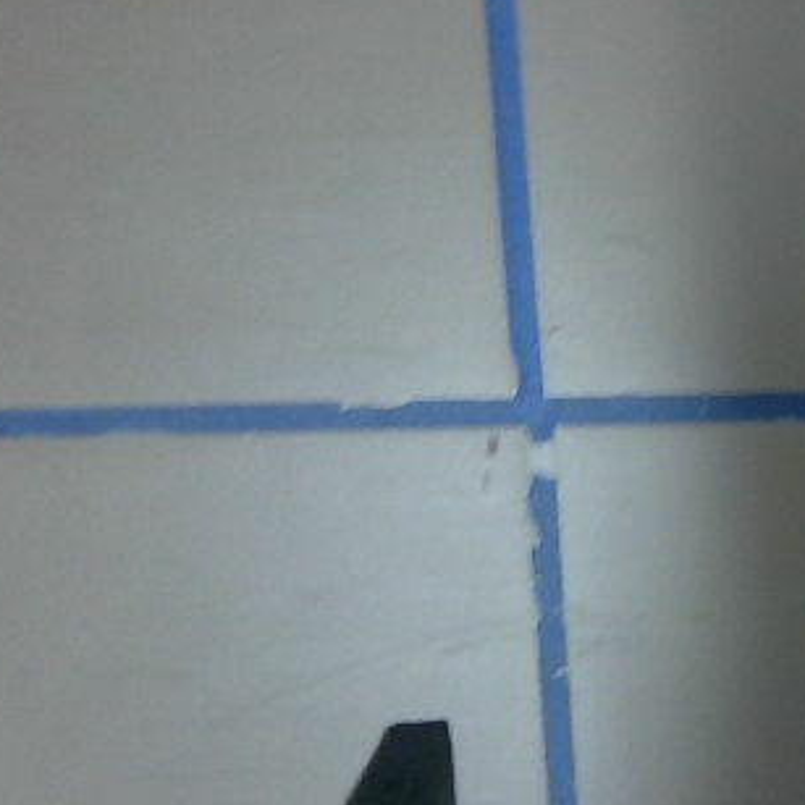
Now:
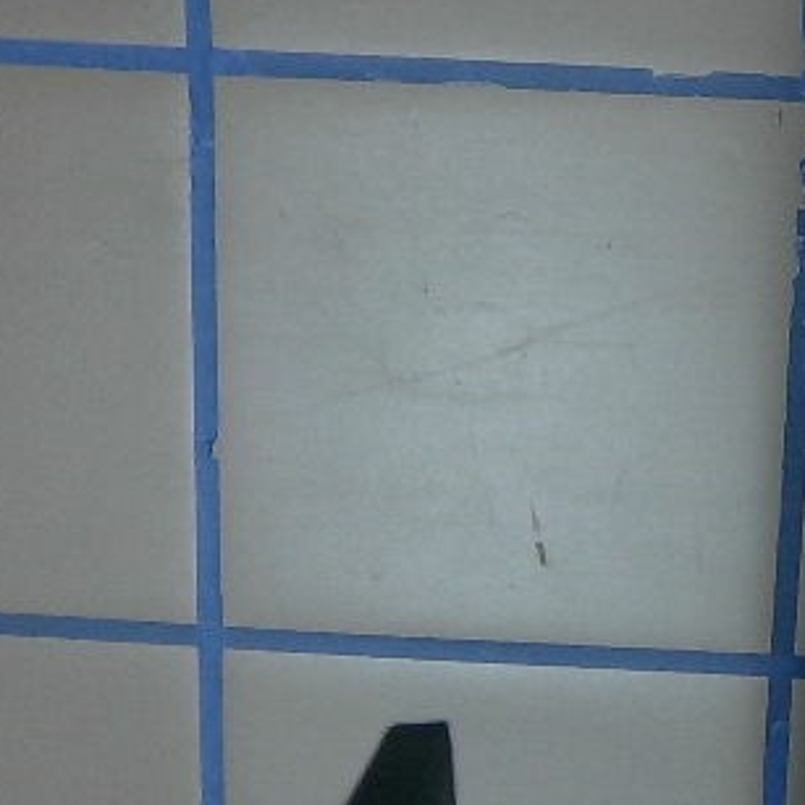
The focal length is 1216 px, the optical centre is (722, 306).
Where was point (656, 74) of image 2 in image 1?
[346, 408]
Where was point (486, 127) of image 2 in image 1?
[165, 479]
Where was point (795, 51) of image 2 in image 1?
[505, 371]
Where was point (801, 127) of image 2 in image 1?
[521, 455]
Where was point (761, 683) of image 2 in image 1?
out of view
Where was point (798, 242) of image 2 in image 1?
[536, 584]
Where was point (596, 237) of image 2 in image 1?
[305, 593]
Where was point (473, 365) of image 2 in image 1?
[184, 743]
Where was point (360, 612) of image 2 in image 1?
out of view
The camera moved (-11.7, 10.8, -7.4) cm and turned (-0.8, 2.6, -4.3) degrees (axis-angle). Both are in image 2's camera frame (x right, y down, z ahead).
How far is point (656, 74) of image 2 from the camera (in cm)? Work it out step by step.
Same point in image 1: (346, 408)
Lens distortion: small
Corrected for the turn = (346, 408) rotated by (0.8, -2.6, 4.3) degrees = (279, 361)
Disparity in x = 279 - 656 = -377 px
Pixels from centre = 279 - 722 = -443 px
Depth = (focal length * move right - pixels from centre * move ahead) / disparity = (1216 * (-11.7) - (-443) * (-7.4)) / (-377) = (-14227.2 - 3278.2) / (-377) = -17505.4 / (-377) = 46.4 cm
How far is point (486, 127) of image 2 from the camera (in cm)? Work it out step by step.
Same point in image 1: (165, 479)
Lens distortion: small
Corrected for the turn = (165, 479) rotated by (0.8, -2.6, 4.3) degrees = (87, 420)
Disparity in x = 87 - 486 = -399 px
Pixels from centre = 87 - 722 = -635 px
Depth = (focal length * move right - pixels from centre * move ahead) / disparity = (1216 * (-11.7) - (-635) * (-7.4)) / (-399) = (-14227.2 - 4699) / (-399) = -18926.2 / (-399) = 47.4 cm
